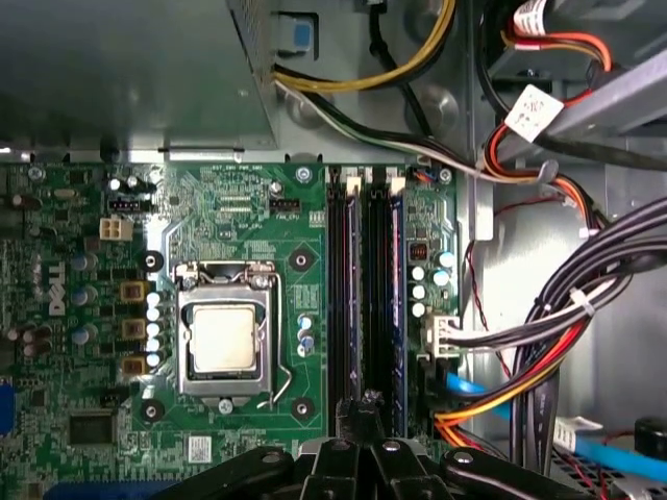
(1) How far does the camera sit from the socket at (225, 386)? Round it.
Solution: 20 cm.
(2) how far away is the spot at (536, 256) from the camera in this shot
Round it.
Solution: 23 cm.
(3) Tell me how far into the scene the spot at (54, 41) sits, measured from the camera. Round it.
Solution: 11 cm.
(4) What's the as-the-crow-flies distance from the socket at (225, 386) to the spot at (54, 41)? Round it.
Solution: 15 cm.
